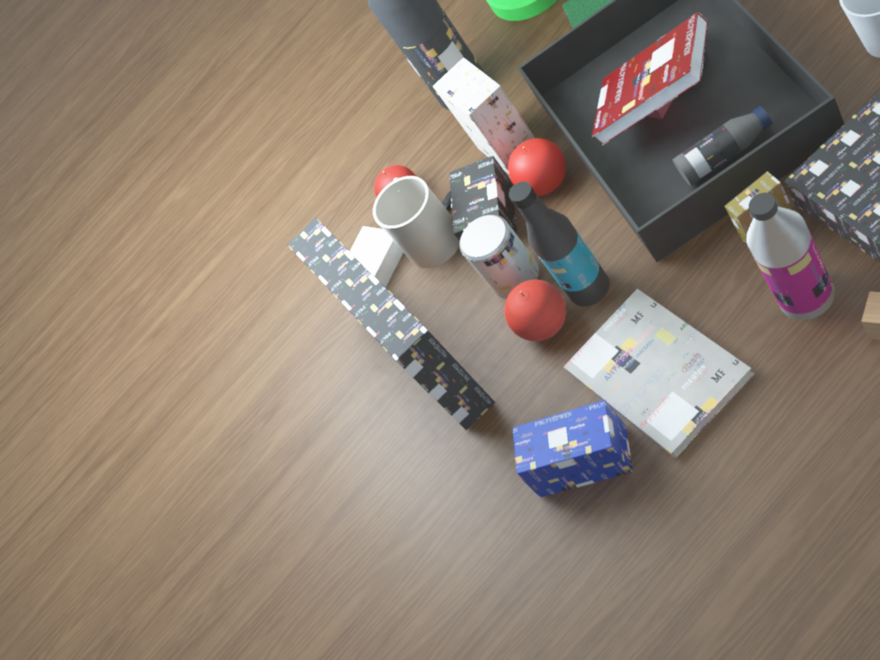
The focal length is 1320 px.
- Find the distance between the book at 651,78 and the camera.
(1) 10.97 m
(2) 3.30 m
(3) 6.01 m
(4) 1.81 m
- 4
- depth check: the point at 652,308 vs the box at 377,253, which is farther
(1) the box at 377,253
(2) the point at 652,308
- 1
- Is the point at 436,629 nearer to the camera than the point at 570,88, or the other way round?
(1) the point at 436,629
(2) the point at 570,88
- 1
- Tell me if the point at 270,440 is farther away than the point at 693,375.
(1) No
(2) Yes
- 2
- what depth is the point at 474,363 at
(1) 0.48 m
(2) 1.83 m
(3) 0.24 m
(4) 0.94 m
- 2
